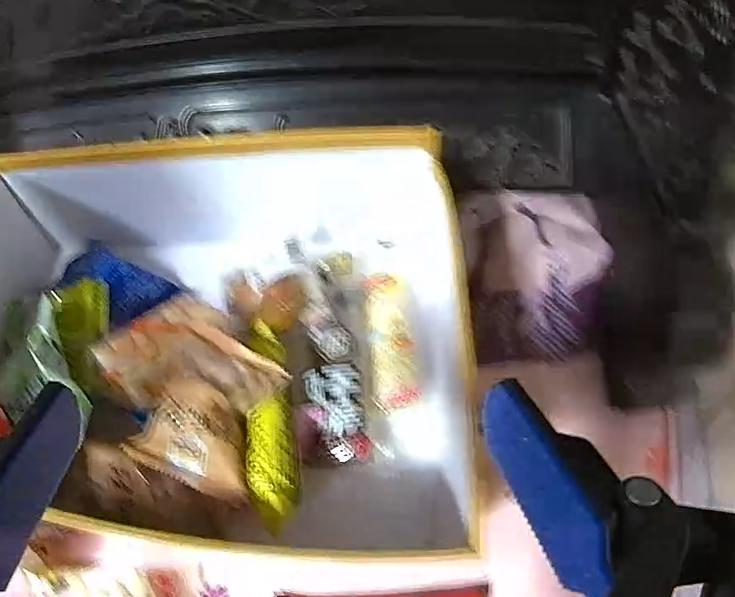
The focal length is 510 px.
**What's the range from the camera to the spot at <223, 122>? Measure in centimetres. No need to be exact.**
34 cm

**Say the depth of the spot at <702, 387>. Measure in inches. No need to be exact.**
13 in

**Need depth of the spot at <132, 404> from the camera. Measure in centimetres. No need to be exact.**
26 cm

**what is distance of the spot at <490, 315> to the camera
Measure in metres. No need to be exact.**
0.36 m

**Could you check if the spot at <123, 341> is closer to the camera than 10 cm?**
Nope

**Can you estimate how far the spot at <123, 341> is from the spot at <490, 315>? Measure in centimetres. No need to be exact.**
25 cm

